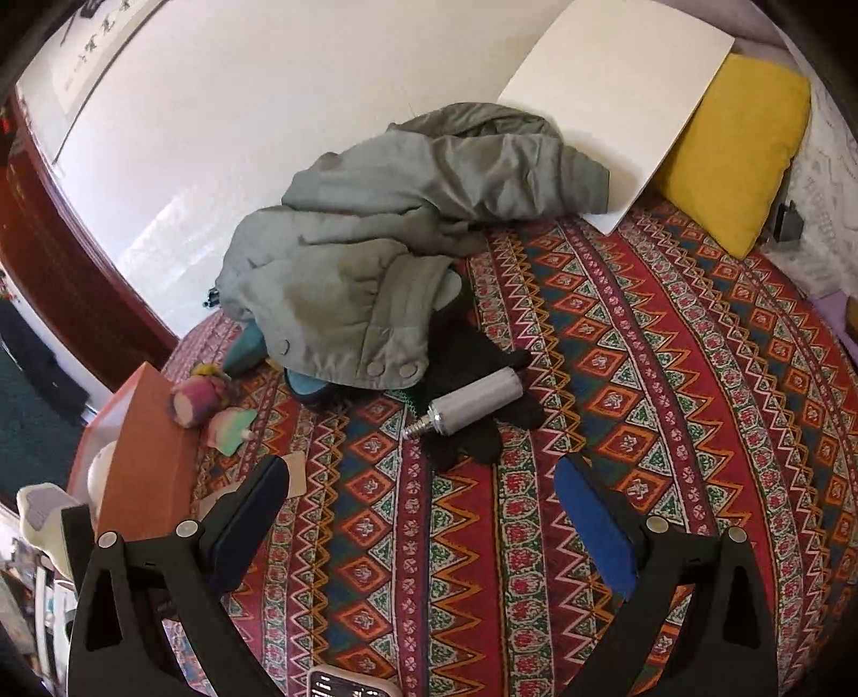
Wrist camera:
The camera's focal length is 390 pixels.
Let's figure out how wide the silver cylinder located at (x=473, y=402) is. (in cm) 2.9 cm.
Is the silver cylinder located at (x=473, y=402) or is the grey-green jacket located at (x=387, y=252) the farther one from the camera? The grey-green jacket.
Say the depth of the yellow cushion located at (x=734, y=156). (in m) 0.303 m.
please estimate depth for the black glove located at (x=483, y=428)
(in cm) 30.6 cm.
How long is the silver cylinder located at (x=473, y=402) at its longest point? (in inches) 4.2 in.
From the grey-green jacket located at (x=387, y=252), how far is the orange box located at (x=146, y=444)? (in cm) 37.2 cm.
